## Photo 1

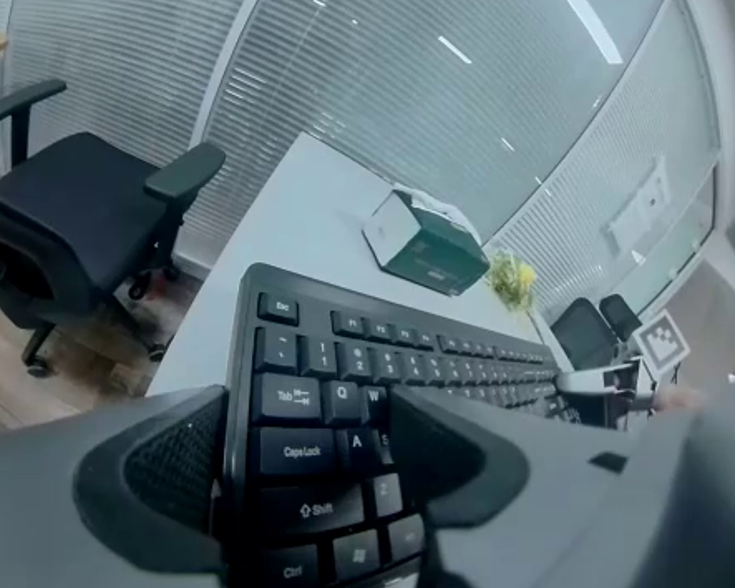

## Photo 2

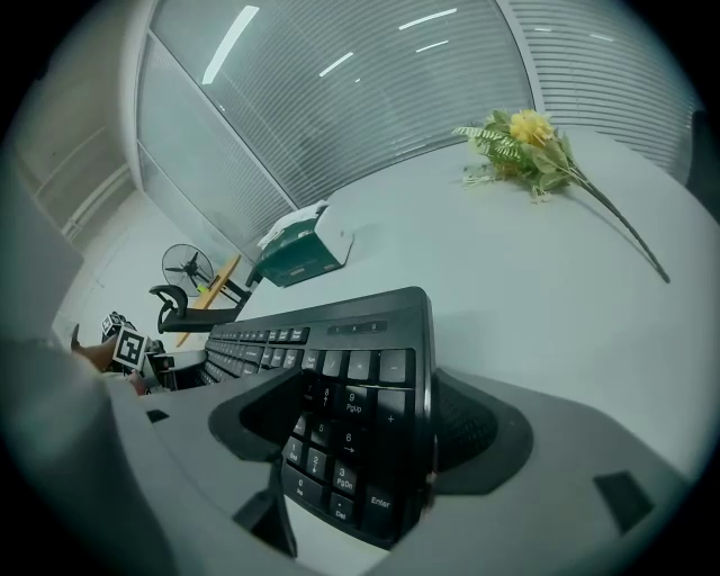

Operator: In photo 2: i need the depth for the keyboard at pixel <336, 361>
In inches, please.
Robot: 4.1 in.
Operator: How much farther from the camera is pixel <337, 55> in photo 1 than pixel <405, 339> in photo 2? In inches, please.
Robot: 15.5 in.
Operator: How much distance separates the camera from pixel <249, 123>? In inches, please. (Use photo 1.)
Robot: 22.4 in.
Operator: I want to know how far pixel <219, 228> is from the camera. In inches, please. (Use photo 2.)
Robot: 49.2 in.
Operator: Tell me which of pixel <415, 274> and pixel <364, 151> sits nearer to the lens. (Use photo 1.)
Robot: Pixel <415, 274>.
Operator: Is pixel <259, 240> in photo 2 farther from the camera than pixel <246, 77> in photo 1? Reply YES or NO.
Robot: YES.
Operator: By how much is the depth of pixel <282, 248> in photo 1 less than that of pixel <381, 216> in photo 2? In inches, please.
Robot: 3.3 in.
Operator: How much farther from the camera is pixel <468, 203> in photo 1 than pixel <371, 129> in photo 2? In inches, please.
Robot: 15.3 in.
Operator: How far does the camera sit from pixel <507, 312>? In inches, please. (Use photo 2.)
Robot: 4.1 in.
